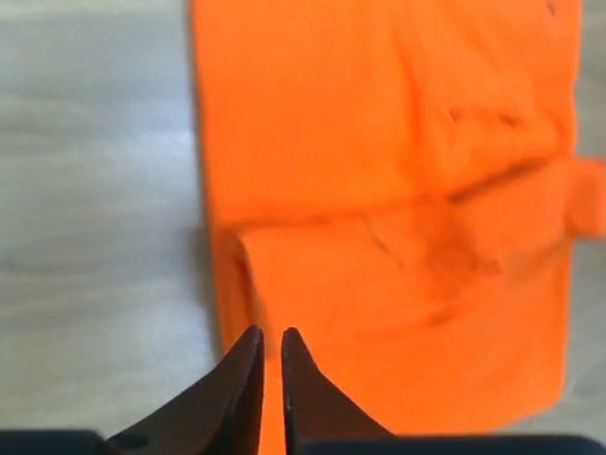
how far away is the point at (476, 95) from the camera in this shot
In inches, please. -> From the lens, the point at (476, 95) is about 11in away.
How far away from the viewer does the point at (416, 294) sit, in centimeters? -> The point at (416, 294) lies at roughly 25cm from the camera.
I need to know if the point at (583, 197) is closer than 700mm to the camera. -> yes
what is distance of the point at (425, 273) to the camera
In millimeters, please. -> Looking through the camera, the point at (425, 273) is about 255mm away.
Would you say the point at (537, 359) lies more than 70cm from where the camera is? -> no
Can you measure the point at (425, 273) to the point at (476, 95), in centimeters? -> The point at (425, 273) and the point at (476, 95) are 9cm apart.
